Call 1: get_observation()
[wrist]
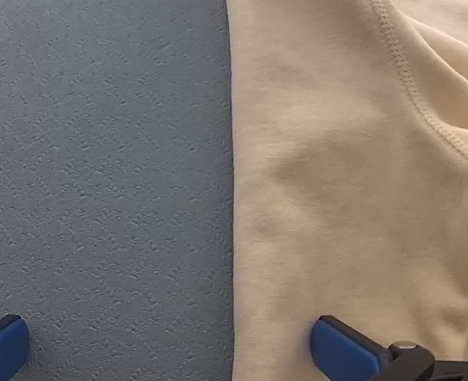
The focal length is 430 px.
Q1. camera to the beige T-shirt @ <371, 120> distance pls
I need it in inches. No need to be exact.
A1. 6

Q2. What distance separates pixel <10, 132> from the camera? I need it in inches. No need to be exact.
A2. 6

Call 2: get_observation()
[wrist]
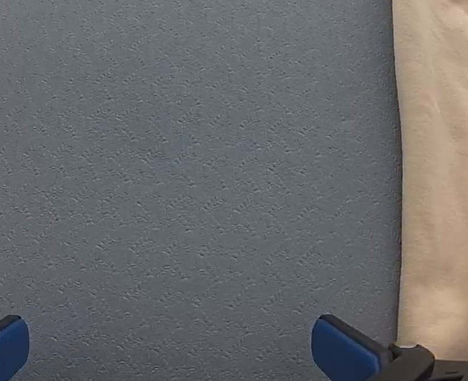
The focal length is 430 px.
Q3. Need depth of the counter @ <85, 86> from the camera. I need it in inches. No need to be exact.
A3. 7

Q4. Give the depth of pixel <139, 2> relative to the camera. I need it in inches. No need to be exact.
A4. 8

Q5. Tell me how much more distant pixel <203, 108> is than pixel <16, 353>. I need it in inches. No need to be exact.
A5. 3

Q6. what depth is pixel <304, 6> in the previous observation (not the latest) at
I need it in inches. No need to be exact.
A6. 7

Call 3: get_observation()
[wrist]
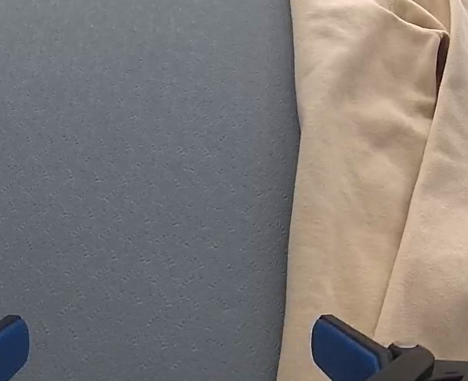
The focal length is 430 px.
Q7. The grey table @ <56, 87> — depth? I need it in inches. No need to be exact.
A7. 8

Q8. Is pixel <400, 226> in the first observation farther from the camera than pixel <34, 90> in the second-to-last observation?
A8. No

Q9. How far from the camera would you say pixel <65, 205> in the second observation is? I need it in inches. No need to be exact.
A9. 7

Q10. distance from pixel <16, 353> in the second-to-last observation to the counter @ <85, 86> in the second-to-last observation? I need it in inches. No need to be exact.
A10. 5

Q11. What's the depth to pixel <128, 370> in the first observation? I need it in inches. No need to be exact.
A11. 5

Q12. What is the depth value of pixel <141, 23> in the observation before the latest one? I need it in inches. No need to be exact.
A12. 8

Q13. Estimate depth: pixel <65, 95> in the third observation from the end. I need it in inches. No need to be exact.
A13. 6

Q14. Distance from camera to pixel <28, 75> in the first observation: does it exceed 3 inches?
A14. Yes

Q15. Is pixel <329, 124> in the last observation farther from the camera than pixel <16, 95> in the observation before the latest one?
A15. Yes

